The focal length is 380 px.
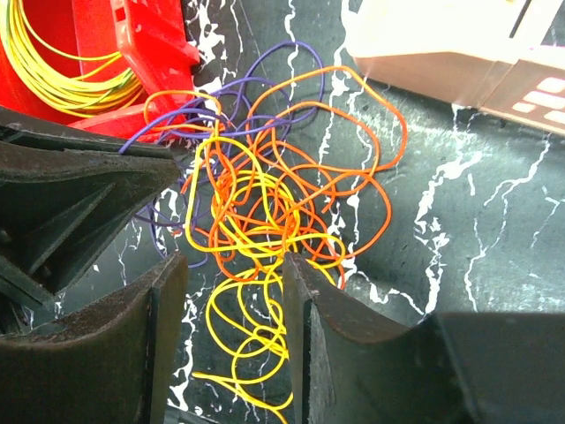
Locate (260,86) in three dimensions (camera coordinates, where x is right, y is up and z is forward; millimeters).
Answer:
(-15, 82, 251)

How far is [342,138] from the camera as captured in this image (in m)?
0.236

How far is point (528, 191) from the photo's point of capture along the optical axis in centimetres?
20.7

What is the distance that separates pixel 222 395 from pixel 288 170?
171 mm

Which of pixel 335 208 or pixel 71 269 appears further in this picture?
pixel 335 208

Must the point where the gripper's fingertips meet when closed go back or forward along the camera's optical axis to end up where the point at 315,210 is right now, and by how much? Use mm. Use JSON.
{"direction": "forward", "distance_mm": 96}

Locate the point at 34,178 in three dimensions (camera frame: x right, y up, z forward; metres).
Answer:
(-0.079, 0.011, 0.116)

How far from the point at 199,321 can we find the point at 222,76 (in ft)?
0.577

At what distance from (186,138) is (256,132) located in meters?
0.056

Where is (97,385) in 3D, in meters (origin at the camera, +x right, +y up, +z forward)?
(-0.030, -0.028, 0.060)

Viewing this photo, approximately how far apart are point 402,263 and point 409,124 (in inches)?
3.17

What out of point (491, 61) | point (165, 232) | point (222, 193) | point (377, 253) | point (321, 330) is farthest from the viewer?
point (165, 232)

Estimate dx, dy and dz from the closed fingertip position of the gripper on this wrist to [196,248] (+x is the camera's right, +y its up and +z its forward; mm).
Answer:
(-44, -8, 128)

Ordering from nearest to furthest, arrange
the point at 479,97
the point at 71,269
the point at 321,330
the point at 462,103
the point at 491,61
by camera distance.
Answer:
the point at 321,330
the point at 491,61
the point at 71,269
the point at 479,97
the point at 462,103

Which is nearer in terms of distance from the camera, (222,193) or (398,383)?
(398,383)

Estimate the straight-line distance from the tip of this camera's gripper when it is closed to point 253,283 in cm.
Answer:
9.9

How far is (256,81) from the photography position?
252 millimetres

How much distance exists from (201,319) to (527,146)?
0.229 metres

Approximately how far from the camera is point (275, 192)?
0.798 ft

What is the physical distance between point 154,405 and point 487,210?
7.55 inches

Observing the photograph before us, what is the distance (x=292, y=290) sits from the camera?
0.118 meters

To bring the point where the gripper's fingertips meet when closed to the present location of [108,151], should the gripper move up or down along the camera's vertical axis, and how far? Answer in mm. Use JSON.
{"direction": "up", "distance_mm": 44}

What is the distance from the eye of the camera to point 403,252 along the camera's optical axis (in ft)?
0.751

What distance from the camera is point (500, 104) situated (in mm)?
188

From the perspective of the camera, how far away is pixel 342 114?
234 millimetres

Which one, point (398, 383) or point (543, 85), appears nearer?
point (398, 383)

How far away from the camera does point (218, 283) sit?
0.893ft
